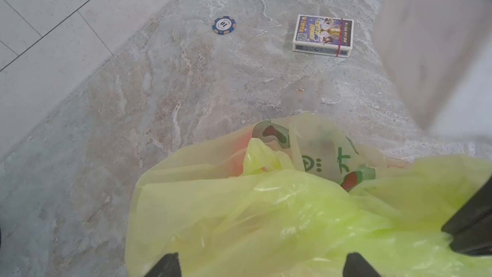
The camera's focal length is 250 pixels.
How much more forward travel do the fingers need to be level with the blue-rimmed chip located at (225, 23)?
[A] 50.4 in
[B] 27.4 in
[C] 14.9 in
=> C
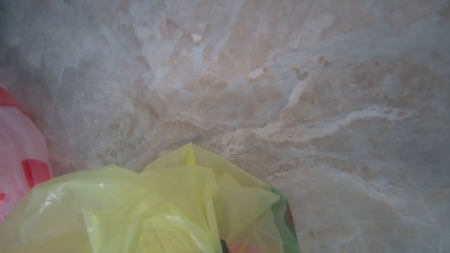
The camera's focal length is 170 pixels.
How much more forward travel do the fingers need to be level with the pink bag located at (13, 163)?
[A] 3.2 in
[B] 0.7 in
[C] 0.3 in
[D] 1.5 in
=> A
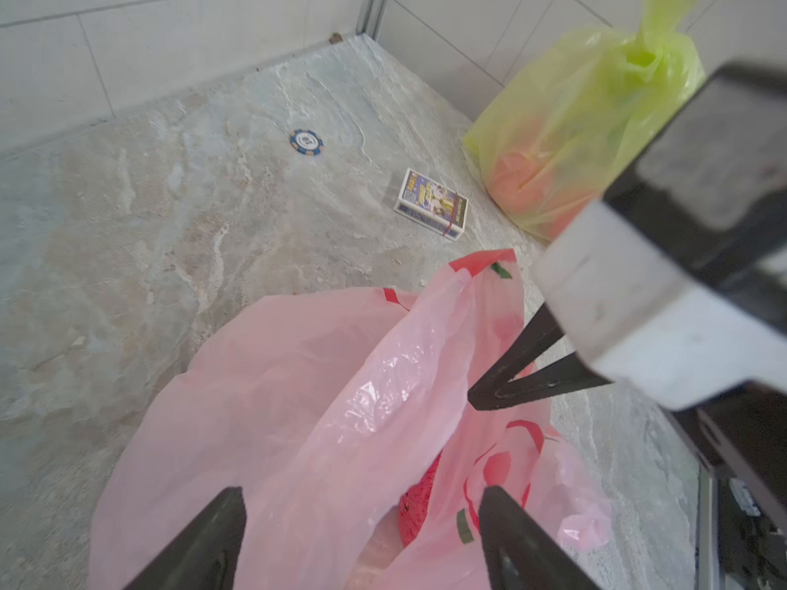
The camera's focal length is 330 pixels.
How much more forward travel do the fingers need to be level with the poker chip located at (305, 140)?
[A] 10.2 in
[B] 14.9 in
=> B
